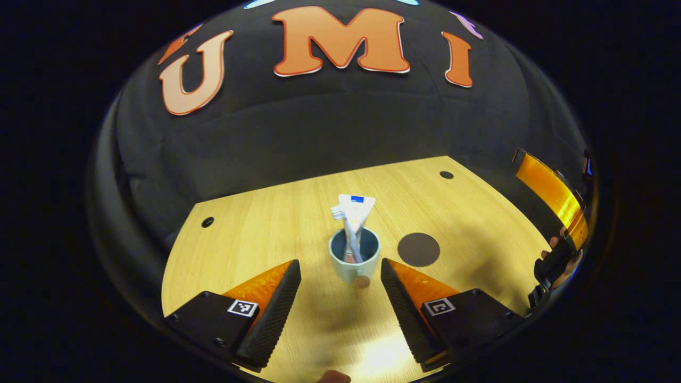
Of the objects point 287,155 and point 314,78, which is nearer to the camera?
point 314,78

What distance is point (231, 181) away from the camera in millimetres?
461

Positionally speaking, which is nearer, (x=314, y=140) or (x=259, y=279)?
(x=259, y=279)

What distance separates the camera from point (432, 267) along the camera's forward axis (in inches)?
9.28

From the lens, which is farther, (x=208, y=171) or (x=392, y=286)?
(x=208, y=171)

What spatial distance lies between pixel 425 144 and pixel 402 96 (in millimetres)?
210

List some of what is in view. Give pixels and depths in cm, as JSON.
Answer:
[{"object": "table", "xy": [256, 234], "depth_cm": 34.7}]

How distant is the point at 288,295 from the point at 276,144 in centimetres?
41.4

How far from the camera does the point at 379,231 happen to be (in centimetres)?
32.5

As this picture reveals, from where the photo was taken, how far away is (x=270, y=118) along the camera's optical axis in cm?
36.2

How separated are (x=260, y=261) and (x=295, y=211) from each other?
162 millimetres

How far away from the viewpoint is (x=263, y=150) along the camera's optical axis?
41.7 cm

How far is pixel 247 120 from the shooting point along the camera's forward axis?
349 millimetres

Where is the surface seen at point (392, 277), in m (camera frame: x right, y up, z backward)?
(0.041, -0.071, -0.111)

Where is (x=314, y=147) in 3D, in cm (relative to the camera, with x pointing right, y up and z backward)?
(-6.6, 14.8, -44.8)

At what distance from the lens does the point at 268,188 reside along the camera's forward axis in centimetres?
49.9

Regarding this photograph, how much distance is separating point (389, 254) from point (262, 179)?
1.382 feet

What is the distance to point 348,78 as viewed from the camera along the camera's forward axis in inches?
12.86
